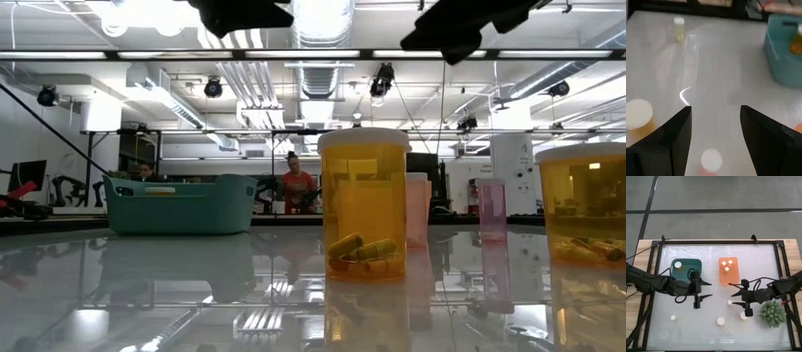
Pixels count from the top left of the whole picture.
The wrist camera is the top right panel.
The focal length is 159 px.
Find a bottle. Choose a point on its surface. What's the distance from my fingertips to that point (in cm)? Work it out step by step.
Where the fingertips would meet: at (719, 113), depth ~ 10.9 cm
Bottle: at (710, 160), depth ~ 19.4 cm
Forward = object depth - fingertip depth = 19.4 - 10.9 = 8.5 cm
Right of the fingertips ~ -0.2 cm
Down from the fingertips ~ 7.2 cm
Total distance = sqrt(forward**2 + right**2 + down**2) = sqrt(8.5**2 + (-0.2)**2 + 7.2**2) = 11.1 cm
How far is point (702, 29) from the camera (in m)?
0.502
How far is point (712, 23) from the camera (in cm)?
53.0
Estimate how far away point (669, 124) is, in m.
0.077
